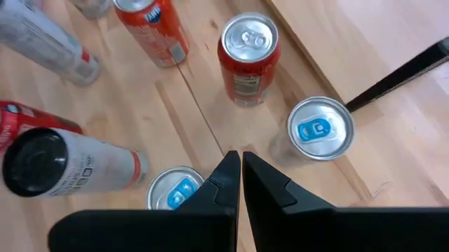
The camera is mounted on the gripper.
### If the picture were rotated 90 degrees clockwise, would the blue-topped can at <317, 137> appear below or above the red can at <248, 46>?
below

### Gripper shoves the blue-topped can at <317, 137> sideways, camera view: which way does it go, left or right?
right

